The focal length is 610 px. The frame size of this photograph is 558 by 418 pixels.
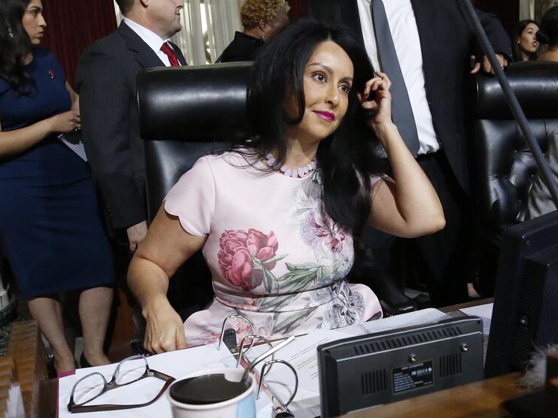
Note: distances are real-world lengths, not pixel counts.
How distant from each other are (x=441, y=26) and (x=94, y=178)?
1.25 metres

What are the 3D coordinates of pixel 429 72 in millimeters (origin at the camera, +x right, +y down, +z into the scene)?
(476, -430, 1938)

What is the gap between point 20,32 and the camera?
2.04 m

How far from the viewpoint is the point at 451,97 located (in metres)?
1.95

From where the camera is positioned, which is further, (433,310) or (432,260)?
(432,260)

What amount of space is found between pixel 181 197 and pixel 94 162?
68cm

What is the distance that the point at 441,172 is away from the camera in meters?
2.02

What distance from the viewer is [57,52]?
4.86 meters

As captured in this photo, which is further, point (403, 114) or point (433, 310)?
point (403, 114)

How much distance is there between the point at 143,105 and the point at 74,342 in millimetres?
1609

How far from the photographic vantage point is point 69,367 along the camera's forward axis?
2.25m

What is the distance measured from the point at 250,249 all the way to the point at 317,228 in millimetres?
155

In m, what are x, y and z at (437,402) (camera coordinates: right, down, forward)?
(0.16, 0.20, 0.64)

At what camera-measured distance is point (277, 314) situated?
4.15 feet

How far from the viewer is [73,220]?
2277mm

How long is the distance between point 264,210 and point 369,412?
0.70m

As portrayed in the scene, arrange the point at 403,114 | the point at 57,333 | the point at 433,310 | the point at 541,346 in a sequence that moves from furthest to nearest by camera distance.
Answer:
1. the point at 57,333
2. the point at 403,114
3. the point at 433,310
4. the point at 541,346

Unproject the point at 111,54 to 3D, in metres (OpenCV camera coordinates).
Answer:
(-0.52, -0.48, 1.90)

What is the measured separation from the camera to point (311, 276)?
1.27 m

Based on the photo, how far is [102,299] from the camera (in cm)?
233

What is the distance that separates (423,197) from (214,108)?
0.53 m

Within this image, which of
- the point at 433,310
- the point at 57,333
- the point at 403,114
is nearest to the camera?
the point at 433,310

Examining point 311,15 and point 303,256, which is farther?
point 311,15
